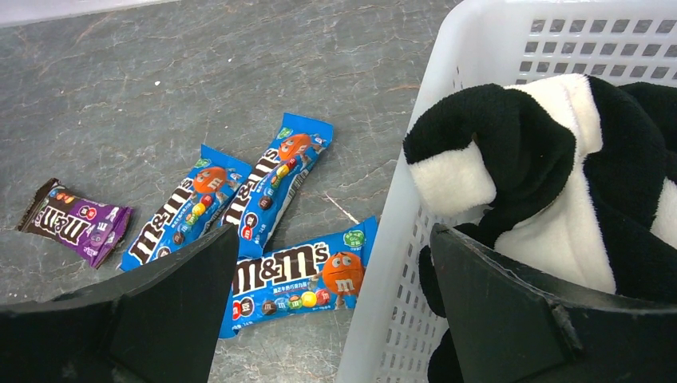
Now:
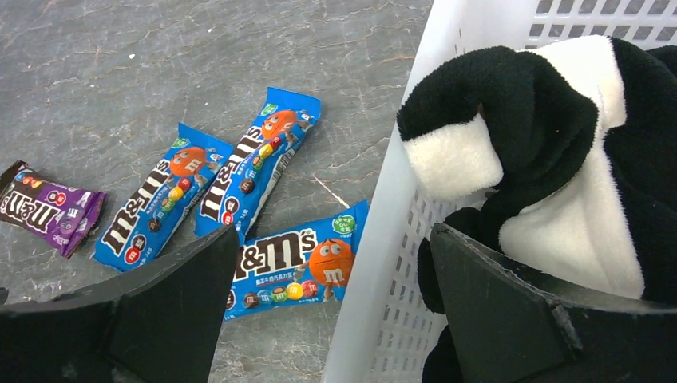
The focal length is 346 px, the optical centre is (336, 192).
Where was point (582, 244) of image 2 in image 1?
[565, 253]
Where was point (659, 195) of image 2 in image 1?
[629, 212]
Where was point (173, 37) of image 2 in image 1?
[196, 66]
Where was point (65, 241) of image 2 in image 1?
[95, 252]
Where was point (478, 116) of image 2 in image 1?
[472, 143]
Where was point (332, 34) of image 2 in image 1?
[342, 65]
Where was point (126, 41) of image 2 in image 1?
[152, 69]
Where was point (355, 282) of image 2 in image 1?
[366, 285]
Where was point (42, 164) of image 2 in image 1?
[73, 182]
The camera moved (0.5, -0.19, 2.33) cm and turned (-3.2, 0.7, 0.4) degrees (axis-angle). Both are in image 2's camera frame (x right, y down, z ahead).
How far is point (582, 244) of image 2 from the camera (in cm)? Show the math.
Match in image 1: (565, 253)
Lens distortion: small
With the camera's turn undone = (565, 253) rotated by (3.2, -0.7, -0.4) degrees = (558, 231)
Parallax in x = 558 - 582 = -24 px
Pixels from centre = 558 - 336 = 222 px
Depth = (focal length * move right - pixels from centre * move ahead) / parallax = (346 * 0.5 - 222 * 2.33) / (-24) = (173 - 517.26) / (-24) = -344.26 / (-24) = 14.3 cm
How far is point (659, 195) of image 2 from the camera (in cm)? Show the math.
Match in image 1: (629, 212)
Lens distortion: small
With the camera's turn undone = (629, 212) rotated by (3.2, -0.7, -0.4) degrees = (621, 191)
Parallax in x = 621 - 659 = -38 px
Pixels from centre = 621 - 336 = 285 px
Depth = (focal length * move right - pixels from centre * move ahead) / parallax = (346 * 0.5 - 285 * 2.33) / (-38) = (173 - 664.05) / (-38) = -491.05 / (-38) = 12.9 cm
